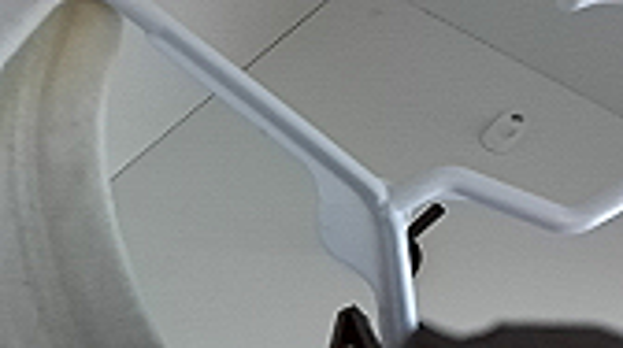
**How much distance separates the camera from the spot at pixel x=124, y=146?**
Relative to the camera, the spot at pixel x=124, y=146 sits at a depth of 314 millimetres.

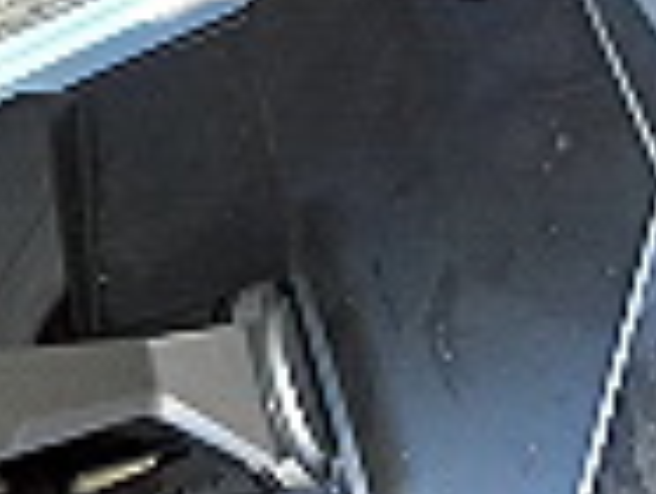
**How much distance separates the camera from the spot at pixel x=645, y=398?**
Relative to the camera, the spot at pixel x=645, y=398 sits at a depth of 622 millimetres.

